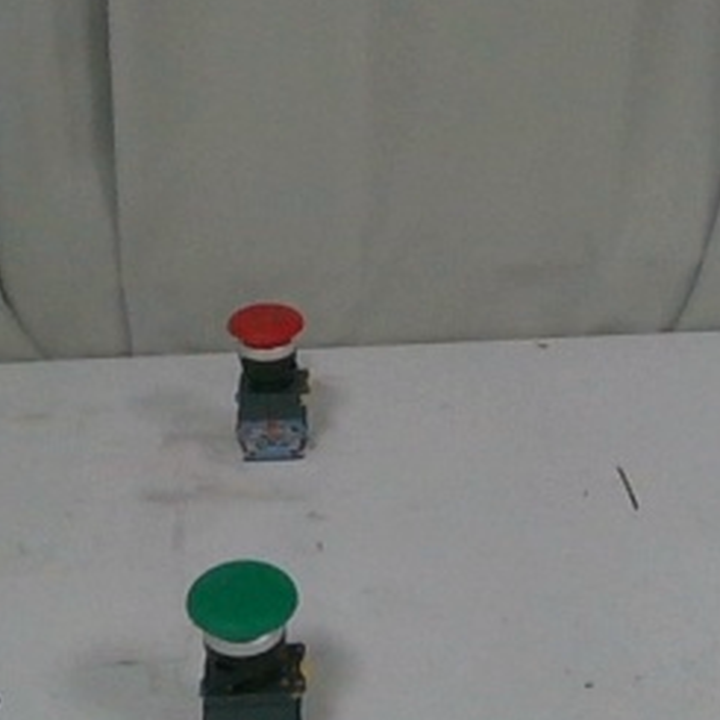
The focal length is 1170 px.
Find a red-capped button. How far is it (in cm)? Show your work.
Pixel: (263, 324)
Opposite edges: (227, 326), (304, 326)
Size in the image = 304 - 227 = 77 px
True size ≈ 3.8 cm
Distance = focal length × true size / size in the image = 1170 × 3.8 / 77 = 57.7 cm
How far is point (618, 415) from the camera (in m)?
0.64
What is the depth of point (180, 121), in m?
0.61
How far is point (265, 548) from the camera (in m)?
0.55
